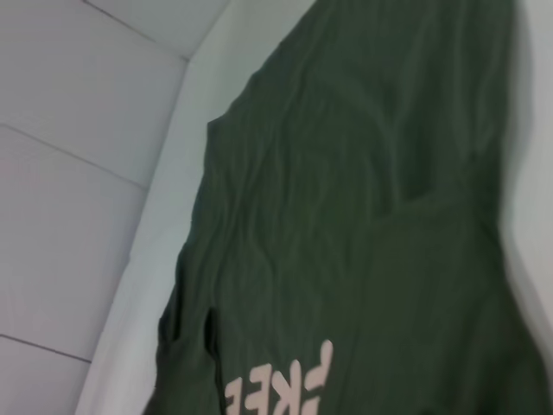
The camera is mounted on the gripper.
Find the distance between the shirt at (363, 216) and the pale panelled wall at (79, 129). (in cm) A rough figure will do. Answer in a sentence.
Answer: The estimated distance from the pale panelled wall at (79, 129) to the shirt at (363, 216) is 93 cm.
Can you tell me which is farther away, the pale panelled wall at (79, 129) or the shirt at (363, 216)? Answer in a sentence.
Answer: Between the shirt at (363, 216) and the pale panelled wall at (79, 129), the one that lies farther from the camera is the pale panelled wall.
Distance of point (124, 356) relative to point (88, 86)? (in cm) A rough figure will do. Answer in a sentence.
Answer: The estimated distance from point (124, 356) to point (88, 86) is 67 cm.
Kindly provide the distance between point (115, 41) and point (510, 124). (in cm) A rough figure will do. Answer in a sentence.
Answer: The distance separating point (115, 41) and point (510, 124) is roughly 116 cm.
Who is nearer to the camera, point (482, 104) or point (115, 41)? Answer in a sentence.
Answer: Of point (115, 41) and point (482, 104), the one nearer the lens is point (482, 104).
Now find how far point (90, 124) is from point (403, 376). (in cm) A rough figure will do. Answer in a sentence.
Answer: The Euclidean distance from point (403, 376) to point (90, 124) measures 105 cm.
